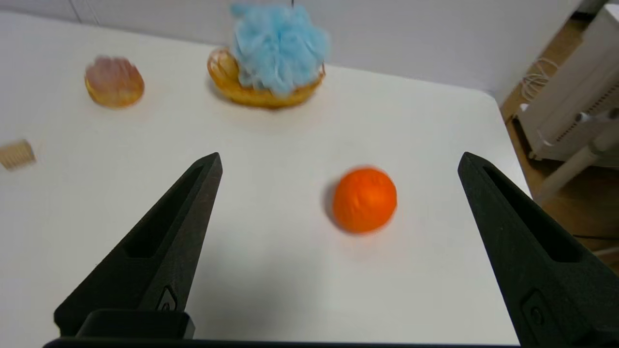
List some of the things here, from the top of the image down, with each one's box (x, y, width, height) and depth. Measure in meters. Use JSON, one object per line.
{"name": "blue mesh bath sponge", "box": [231, 4, 98, 93], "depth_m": 0.416}
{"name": "yellow wicker basket", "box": [207, 48, 118, 60], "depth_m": 0.469}
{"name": "small wooden block", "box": [0, 140, 35, 30], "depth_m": 0.387}
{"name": "orange ball", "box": [333, 167, 64, 66], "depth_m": 0.332}

